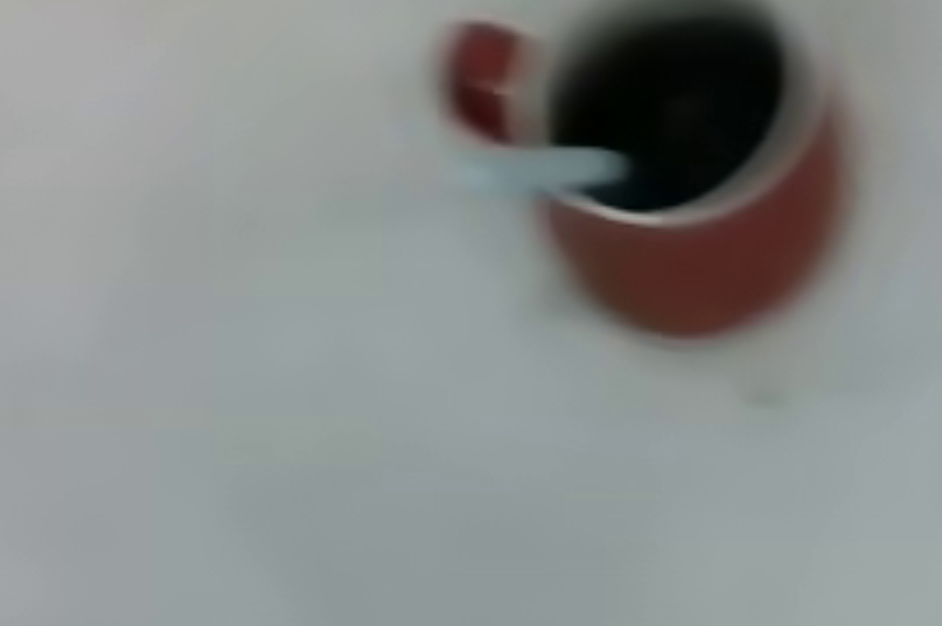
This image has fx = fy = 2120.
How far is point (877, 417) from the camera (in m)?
0.628
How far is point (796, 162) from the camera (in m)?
0.578
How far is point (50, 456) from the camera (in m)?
0.653
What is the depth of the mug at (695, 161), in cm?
60.7
